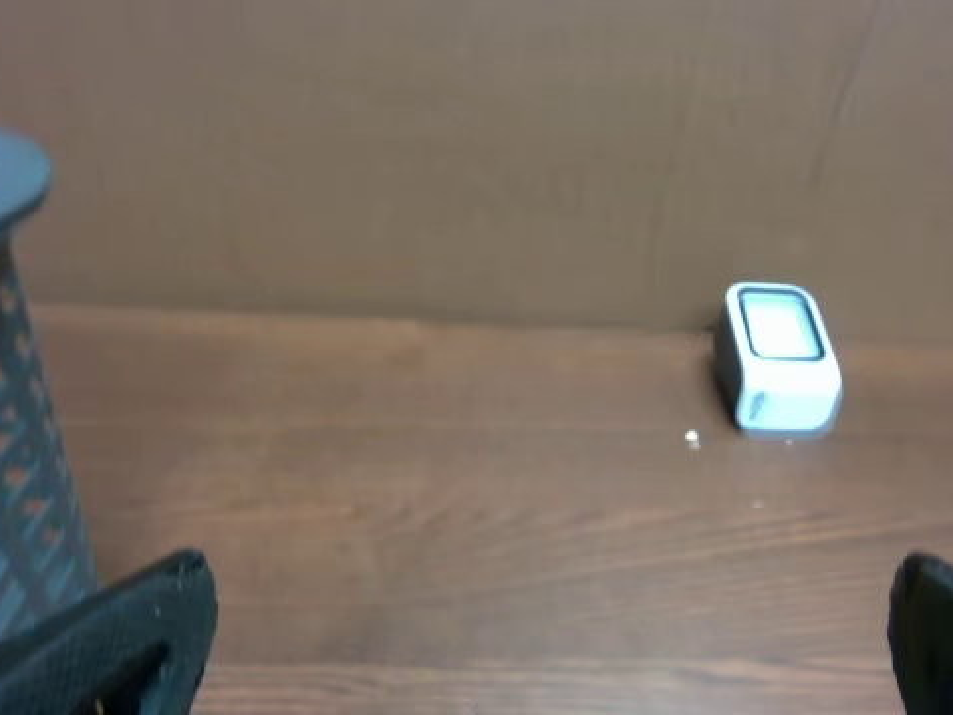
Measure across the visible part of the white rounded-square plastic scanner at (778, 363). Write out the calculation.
Physical span ≈ 14.3 cm
Endpoints: (778, 285), (778, 433)
Apparent span = 433 - 285 = 148 px
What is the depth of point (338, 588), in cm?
42.3
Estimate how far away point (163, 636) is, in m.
0.082
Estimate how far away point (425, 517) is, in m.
0.477
